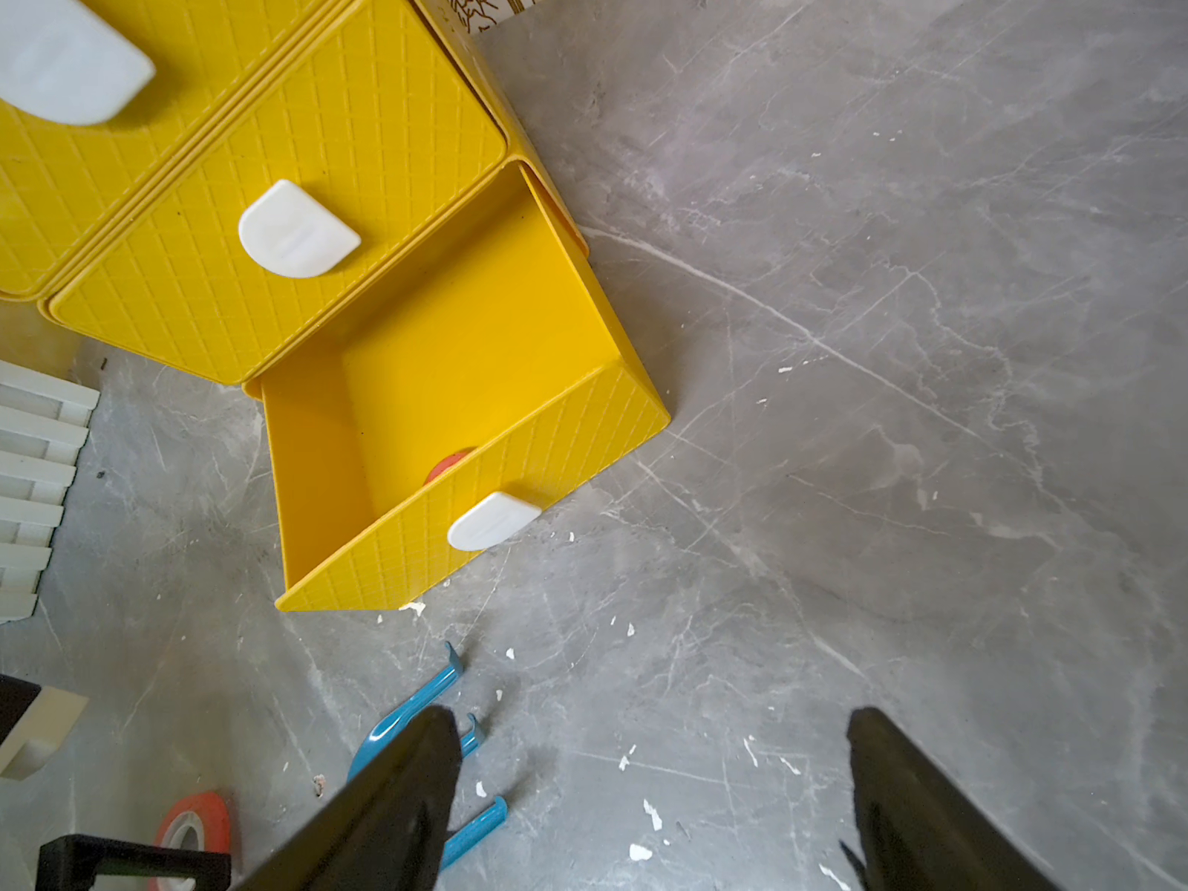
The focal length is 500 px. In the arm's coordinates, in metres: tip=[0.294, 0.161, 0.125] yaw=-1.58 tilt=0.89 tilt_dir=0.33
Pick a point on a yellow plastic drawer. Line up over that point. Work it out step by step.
Yellow plastic drawer: pixel (367, 125)
Spot straight below the gripper: (759, 691)
Gap right in the image: about -0.116 m
Gap up in the image: about 0.194 m
Image right, in the arm's axes = (cos(yaw), sin(yaw)) = (cos(-1.58), sin(-1.58)) = (-0.009, -1.000)
Image up, in the arm's axes = (-sin(yaw), cos(yaw)) = (1.000, -0.009)
Move = gap right * image right + gap up * image up = -0.116 * (-0.009, -1.000) + 0.194 * (1.000, -0.009) = (0.195, 0.114) m
New position = tip + move = (0.294, 0.161) + (0.195, 0.114) = (0.489, 0.275) m
Distance to move = sqrt(0.195^2 + 0.114^2) = 0.226 m
Lined up to begin with (within 0.02 m)? 0.226 >= 0.02, so no
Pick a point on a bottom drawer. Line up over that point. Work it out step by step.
Bottom drawer: pixel (475, 357)
Spot straight below the gripper: (759, 691)
Gap right in the image: about -0.157 m
Gap up in the image: about 0.169 m
Image right, in the arm's axes = (cos(yaw), sin(yaw)) = (cos(-1.58), sin(-1.58)) = (-0.009, -1.000)
Image up, in the arm's axes = (-sin(yaw), cos(yaw)) = (1.000, -0.009)
Move = gap right * image right + gap up * image up = -0.157 * (-0.009, -1.000) + 0.169 * (1.000, -0.009) = (0.170, 0.155) m
New position = tip + move = (0.294, 0.161) + (0.170, 0.155) = (0.464, 0.316) m
Distance to move = sqrt(0.170^2 + 0.155^2) = 0.230 m
Lined up to begin with (within 0.02 m)? 0.230 >= 0.02, so no
